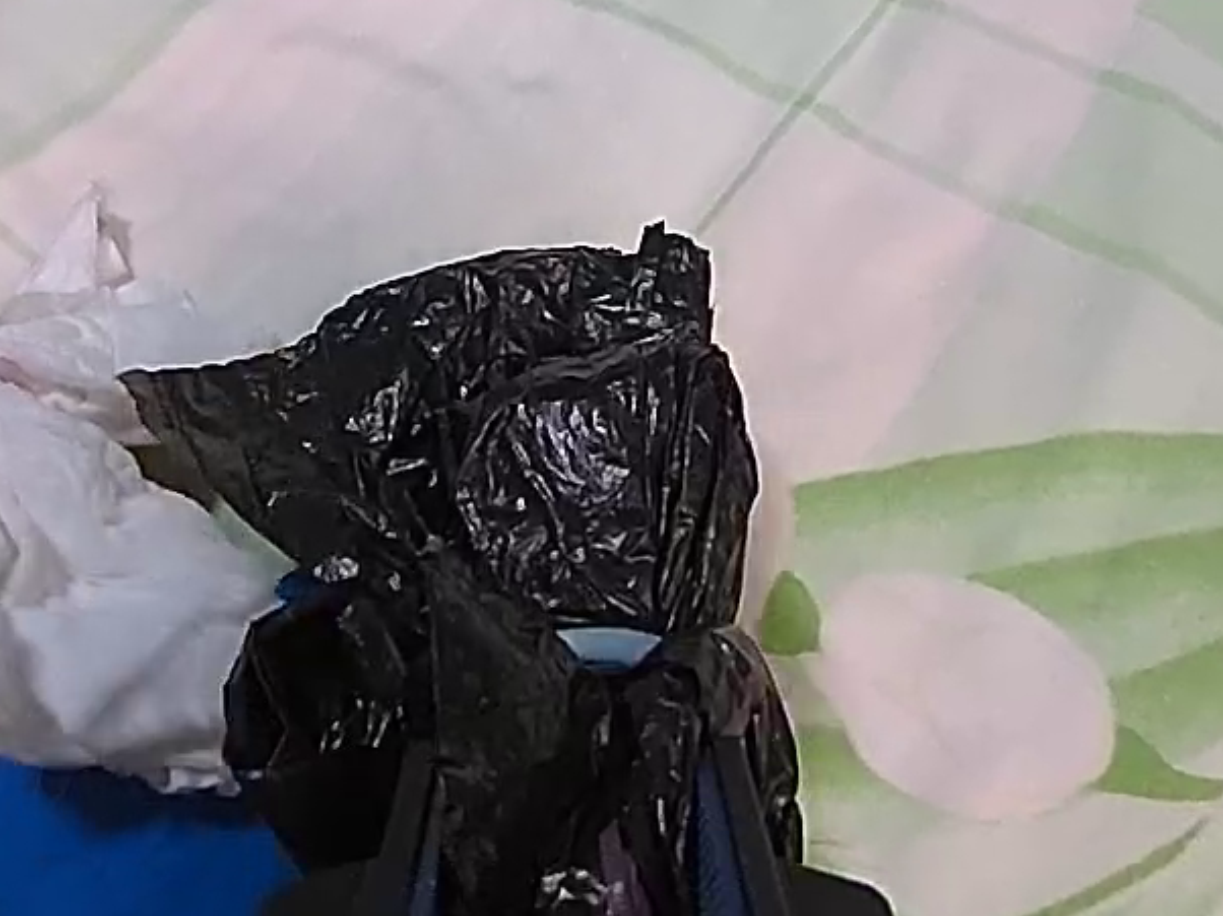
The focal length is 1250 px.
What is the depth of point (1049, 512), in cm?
20.7
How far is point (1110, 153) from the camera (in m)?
0.24
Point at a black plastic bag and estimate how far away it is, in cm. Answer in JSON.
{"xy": [492, 455], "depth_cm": 14.8}
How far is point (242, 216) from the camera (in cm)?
26.0
